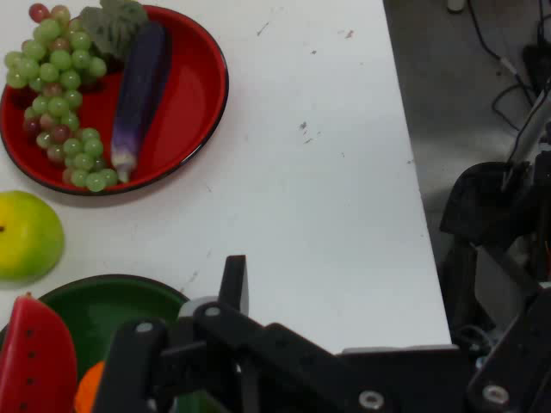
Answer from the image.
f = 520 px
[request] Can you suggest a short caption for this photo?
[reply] A gripper's-eye view of colourful produce on a table.
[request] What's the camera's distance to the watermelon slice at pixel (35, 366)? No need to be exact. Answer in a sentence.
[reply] It's 40 centimetres away.
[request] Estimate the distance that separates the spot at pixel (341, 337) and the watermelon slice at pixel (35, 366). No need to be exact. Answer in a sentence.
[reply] It's about 24 centimetres.
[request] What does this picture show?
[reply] A black robotic gripper reaches over a white table that holds a red plate and a green dish of produce, with a yellow-green fruit between them.
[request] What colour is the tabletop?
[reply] The tabletop is white.
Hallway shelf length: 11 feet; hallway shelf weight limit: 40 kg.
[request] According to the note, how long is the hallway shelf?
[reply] 11 feet
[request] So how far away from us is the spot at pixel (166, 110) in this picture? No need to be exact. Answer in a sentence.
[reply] The camera is 57 centimetres from the spot at pixel (166, 110).
